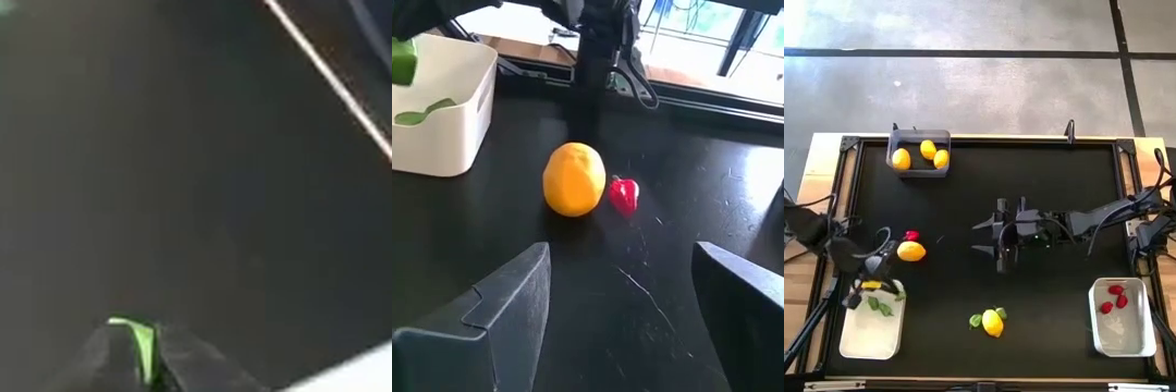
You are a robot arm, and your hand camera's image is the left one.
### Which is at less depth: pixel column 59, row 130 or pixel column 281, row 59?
Pixel column 59, row 130

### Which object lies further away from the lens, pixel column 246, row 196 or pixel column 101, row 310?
Pixel column 246, row 196

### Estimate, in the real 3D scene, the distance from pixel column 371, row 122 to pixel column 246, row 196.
Around 7 centimeters

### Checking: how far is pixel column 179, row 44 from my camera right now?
Around 33 centimeters

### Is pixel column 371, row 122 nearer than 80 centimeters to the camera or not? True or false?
True

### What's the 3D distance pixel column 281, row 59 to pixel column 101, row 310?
Around 14 centimeters

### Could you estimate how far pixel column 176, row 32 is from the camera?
Around 33 centimeters

